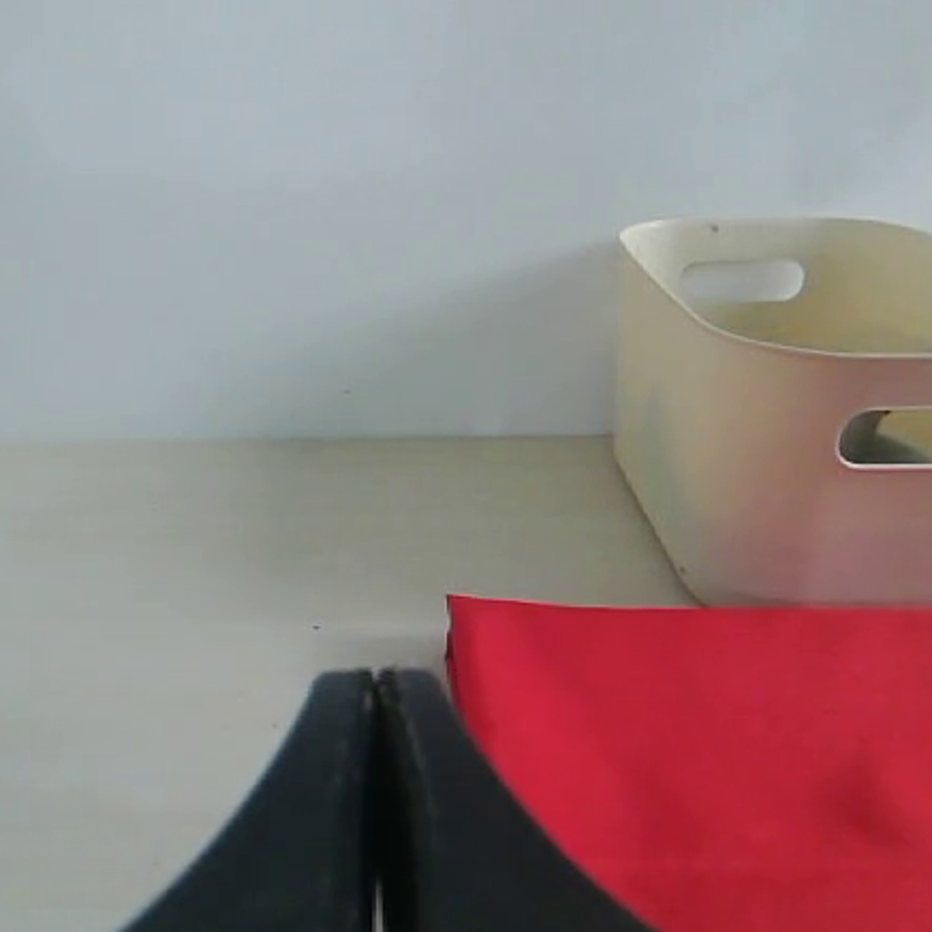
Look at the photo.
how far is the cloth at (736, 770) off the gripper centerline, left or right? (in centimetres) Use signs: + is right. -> +13.7
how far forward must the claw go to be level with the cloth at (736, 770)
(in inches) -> 9.2
